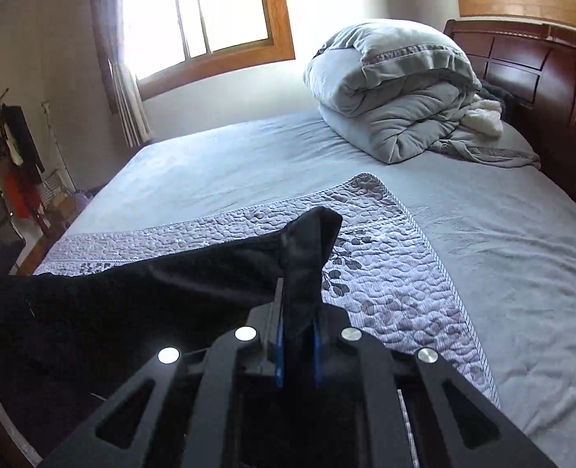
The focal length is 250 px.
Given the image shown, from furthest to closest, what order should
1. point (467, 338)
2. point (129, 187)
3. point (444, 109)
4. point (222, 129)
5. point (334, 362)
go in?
point (222, 129), point (129, 187), point (444, 109), point (467, 338), point (334, 362)

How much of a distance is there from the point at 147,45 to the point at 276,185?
77.70 inches

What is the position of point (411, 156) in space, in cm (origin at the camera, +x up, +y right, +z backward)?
(23.2, 36.9, -66.0)

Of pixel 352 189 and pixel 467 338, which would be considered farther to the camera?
pixel 352 189

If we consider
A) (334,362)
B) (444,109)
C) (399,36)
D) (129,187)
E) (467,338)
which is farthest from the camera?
(129,187)

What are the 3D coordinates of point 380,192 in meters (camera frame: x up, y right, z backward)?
(0.095, 0.210, -0.534)

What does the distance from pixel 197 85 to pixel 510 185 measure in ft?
6.553

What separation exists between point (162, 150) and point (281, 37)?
116.7cm

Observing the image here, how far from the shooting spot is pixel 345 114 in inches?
29.65

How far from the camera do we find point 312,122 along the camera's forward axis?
109.6 cm

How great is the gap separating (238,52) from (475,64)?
1.569 m

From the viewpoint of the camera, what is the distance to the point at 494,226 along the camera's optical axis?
1.269 feet

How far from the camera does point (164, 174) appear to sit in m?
0.974

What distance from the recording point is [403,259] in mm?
393

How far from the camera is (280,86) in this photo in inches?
63.81

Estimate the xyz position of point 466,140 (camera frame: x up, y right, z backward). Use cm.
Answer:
(29.6, 56.7, -60.2)

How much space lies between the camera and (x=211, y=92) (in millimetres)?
1625

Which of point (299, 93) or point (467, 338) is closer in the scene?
point (467, 338)

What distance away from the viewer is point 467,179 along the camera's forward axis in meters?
0.525

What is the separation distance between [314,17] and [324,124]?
1109 mm

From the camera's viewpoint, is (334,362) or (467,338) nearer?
(334,362)

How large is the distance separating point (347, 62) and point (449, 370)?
2.917 feet

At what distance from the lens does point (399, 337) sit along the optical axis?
0.287 m
